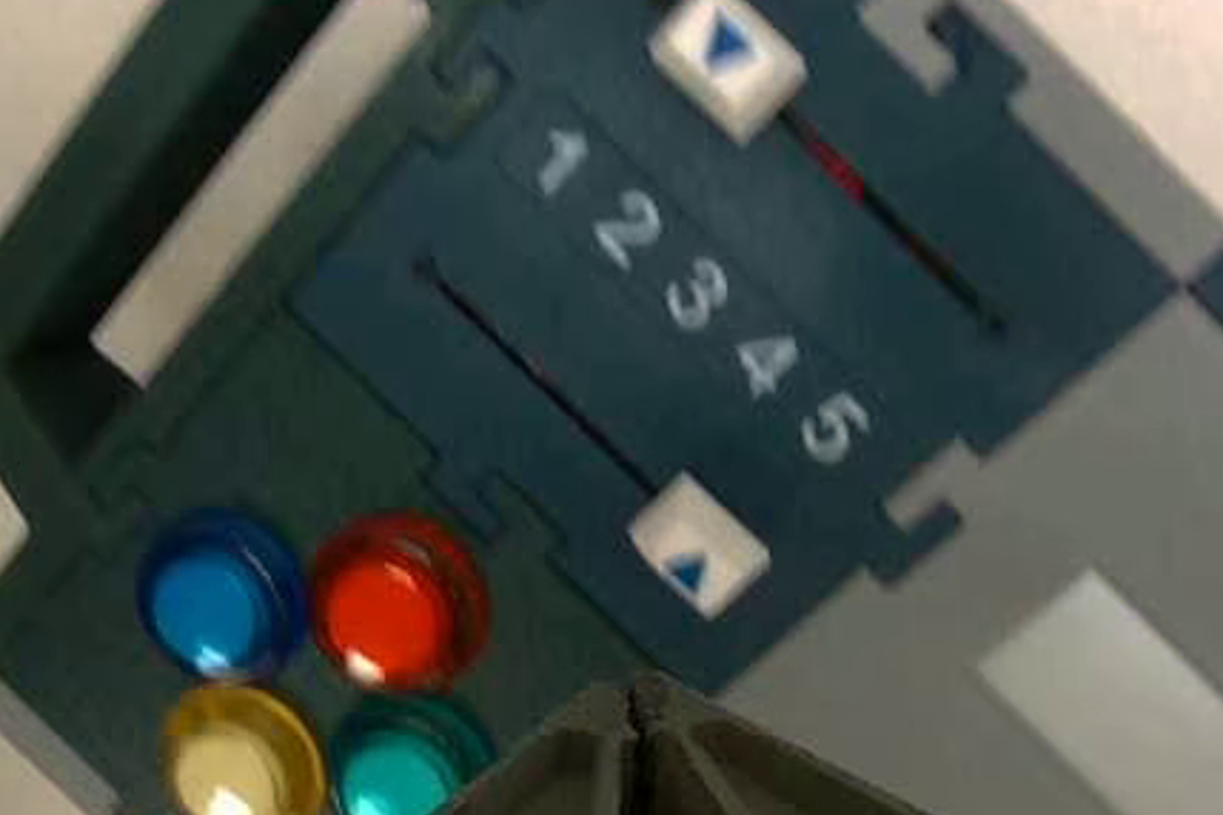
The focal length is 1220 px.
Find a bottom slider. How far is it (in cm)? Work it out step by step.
Pixel: (699, 545)
Opposite edges: (653, 502), (742, 590)
Apparent size = √((742 − 653)² + (590 − 502)²) = 125 px
Real size ≈ 2.0 cm
Depth = focal length × real size / apparent size = 1220 × 2.0 / 125 = 19.5 cm
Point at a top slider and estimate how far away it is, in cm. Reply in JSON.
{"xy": [722, 58], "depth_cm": 16.5}
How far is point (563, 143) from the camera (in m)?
0.187
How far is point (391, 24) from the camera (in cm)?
27.4
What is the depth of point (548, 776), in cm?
10.4
